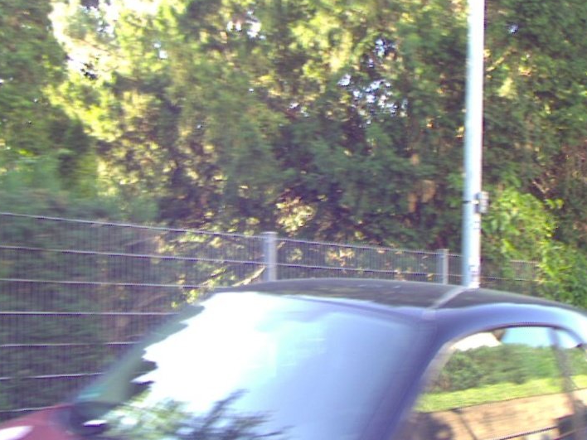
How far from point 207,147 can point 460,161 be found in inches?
135

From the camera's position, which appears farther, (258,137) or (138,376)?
(258,137)

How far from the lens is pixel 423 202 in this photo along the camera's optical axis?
29.7ft

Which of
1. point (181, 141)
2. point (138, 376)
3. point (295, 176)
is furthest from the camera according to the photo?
point (181, 141)

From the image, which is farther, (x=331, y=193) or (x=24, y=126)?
(x=24, y=126)

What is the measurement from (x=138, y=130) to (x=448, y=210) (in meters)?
5.81

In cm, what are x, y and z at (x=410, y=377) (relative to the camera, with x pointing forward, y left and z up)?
(393, -55, -72)

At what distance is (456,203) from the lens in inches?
365

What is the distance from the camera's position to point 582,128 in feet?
34.9

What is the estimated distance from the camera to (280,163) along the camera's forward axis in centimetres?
945

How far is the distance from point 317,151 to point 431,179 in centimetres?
123

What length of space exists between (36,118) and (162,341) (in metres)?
7.87

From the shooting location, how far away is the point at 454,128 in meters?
8.96

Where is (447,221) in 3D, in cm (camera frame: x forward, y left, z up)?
(977, -174, -4)

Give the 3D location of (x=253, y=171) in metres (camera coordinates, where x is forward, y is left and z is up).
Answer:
(8.20, 0.41, 0.46)

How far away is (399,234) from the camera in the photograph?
882 cm

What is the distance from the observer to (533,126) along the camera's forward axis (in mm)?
9557

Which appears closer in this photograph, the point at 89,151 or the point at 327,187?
the point at 327,187

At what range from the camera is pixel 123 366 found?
9.68ft

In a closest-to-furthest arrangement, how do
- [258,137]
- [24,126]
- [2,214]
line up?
[2,214]
[258,137]
[24,126]

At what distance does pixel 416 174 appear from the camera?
28.4 feet

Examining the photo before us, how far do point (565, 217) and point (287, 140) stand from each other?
4.00m

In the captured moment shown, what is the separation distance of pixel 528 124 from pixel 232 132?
3332mm
